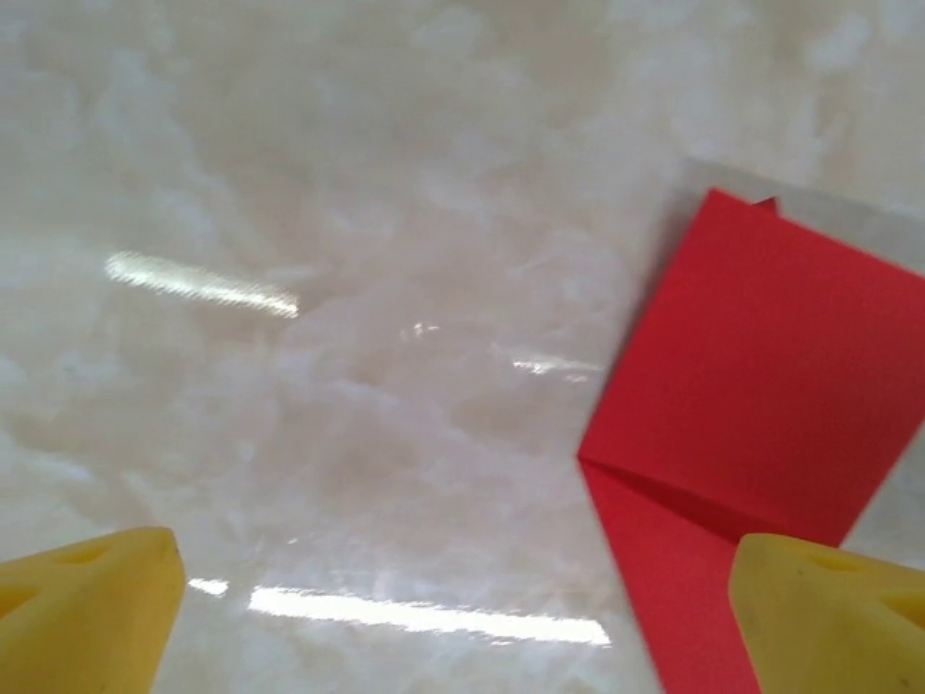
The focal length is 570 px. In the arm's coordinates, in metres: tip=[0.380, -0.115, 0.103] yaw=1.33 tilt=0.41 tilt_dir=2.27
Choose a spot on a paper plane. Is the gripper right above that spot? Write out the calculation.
Paper plane: at (752, 376)
Going straight down, the gripper lands at: (385, 423)
Offset right in the image ~ 0.115 m
Offset up in the image ~ 0.016 m
Image right, in the arm's axes = (cos(yaw), sin(yaw)) = (cos(1.33), sin(1.33)) = (0.238, 0.971)
Image up, in the arm's axes = (-sin(yaw), cos(yaw)) = (-0.971, 0.238)
Move = offset right * image right + offset up * image up = 0.115 * (0.238, 0.971) + 0.016 * (-0.971, 0.238) = (0.012, 0.115) m
Goal = tip + move = (0.380, -0.115) + (0.012, 0.115) = (0.392, 0.000) m
Length of the move = sqrt(0.012**2 + 0.115**2) = 0.116 m
Lined up (within 0.02 m)? 0.116 >= 0.02, so no
